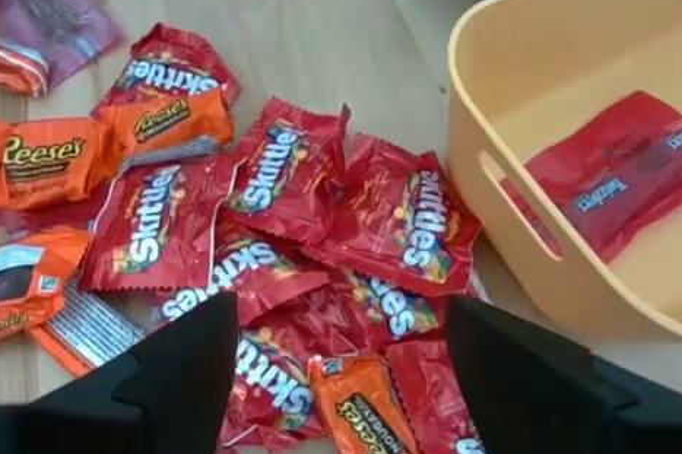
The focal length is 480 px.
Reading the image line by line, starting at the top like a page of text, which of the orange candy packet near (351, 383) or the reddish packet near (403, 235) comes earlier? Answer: the reddish packet
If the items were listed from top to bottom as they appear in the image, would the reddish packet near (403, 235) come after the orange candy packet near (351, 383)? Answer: no
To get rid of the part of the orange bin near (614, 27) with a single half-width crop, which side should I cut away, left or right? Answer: right
